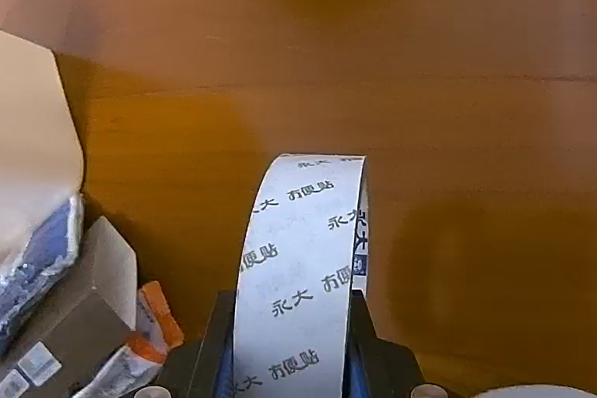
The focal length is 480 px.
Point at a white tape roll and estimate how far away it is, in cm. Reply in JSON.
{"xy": [307, 241], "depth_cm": 11.1}
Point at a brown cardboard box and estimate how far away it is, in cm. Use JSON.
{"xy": [86, 314], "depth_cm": 25.2}
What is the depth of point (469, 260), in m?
0.197
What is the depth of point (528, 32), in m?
0.193
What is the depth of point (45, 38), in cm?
40.5
